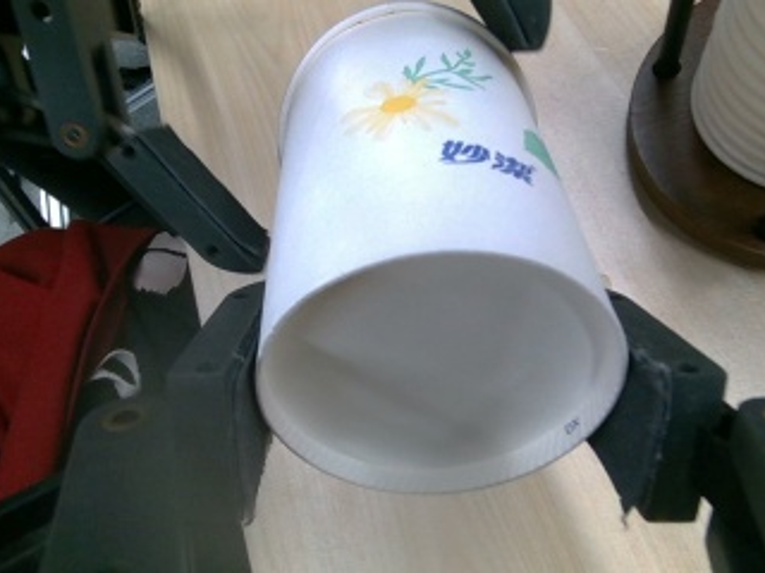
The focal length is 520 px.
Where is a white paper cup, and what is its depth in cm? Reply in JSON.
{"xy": [443, 352], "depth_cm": 6.6}
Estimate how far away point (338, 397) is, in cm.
7.0
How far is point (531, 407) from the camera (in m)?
0.072
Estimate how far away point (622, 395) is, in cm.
7.4
